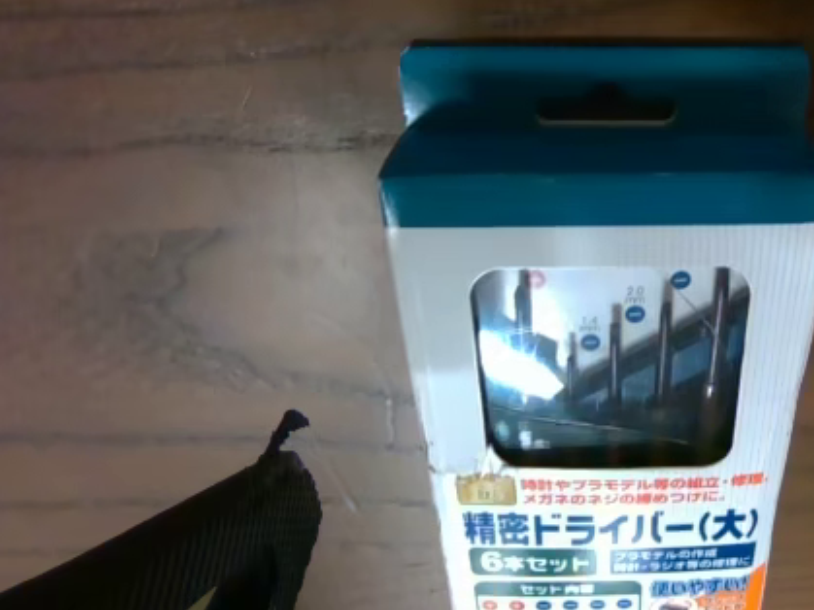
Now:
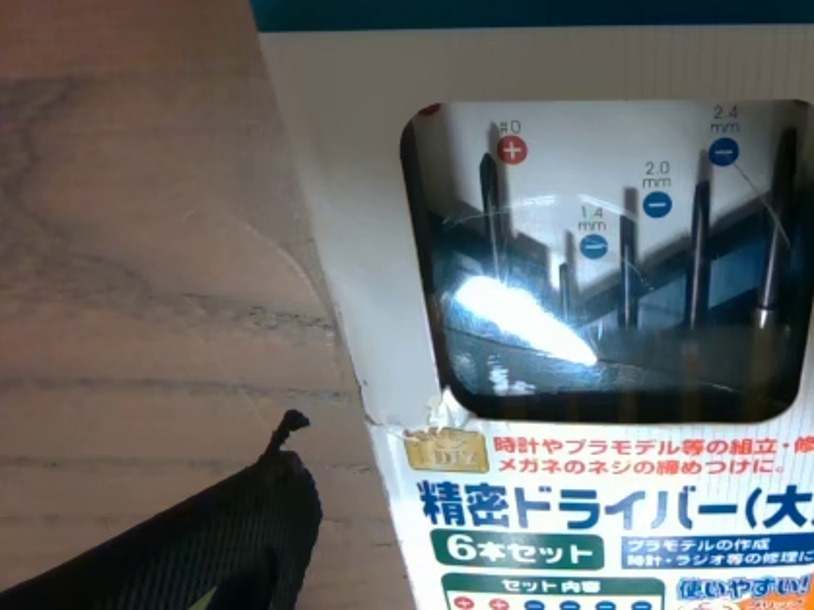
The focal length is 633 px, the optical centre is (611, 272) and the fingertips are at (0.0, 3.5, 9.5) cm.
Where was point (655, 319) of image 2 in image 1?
[634, 393]
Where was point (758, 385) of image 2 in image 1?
[705, 439]
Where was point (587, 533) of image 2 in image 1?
[585, 547]
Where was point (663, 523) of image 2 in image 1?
[640, 539]
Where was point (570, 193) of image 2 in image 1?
[574, 307]
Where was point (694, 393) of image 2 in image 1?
[660, 445]
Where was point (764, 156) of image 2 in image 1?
[707, 283]
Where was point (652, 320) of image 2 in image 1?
[632, 393]
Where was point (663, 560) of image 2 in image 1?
[640, 566]
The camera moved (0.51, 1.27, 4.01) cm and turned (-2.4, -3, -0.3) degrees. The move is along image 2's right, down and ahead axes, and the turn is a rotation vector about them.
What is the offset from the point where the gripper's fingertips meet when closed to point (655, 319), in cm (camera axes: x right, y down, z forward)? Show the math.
Match in image 1: (634, 393)
Lens distortion: small
Corrected for the turn = (634, 393) rotated by (2.4, 3, 0.3) degrees = (666, 366)
Parallax in y = 366 - 319 = 47 px
Pixels from centre = 366 - 272 = 94 px
Depth = (focal length · move down - pixels from centre · move ahead) / parallax = (633 · 1.27 - 94 · 4.01) / 47 = (803.91 - 376.94) / 47 = 426.97 / 47 = 9.1 cm
Right of the camera = (x - centre x) · depth / focal length = (655 - 611) · 9.1 / 633 = 0.6 cm
Down from the camera = (y - centre y) · depth / focal length = (319 - 272) · 9.1 / 633 = 0.7 cm
Offset = (right, down, depth) - fingertips = (0.6, 0.7, 9.1) - (0.0, 3.5, 9.5) = (0.6, -2.8, -0.4) cm
Is that point where the fingertips would close? no
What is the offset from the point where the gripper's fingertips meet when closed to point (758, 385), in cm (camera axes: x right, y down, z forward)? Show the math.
Match in image 1: (705, 439)
Lens distortion: small
Corrected for the turn = (705, 439) rotated by (2.4, 3, 0.3) degrees = (737, 413)
Parallax in y = 413 - 385 = 28 px
Pixels from centre = 413 - 272 = 141 px
Depth = (focal length · move down - pixels from centre · move ahead) / parallax = (633 · 1.27 - 141 · 4.01) / 28 = (803.91 - 565.41) / 28 = 238.5 / 28 = 8.5 cm
Right of the camera = (x - centre x) · depth / focal length = (758 - 611) · 8.5 / 633 = 2.0 cm
Down from the camera = (y - centre y) · depth / focal length = (385 - 272) · 8.5 / 633 = 1.5 cm
Offset = (right, down, depth) - fingertips = (2.0, 1.5, 8.5) - (0.0, 3.5, 9.5) = (2.0, -2.0, -1.0) cm
Is that point where the fingertips would close? no
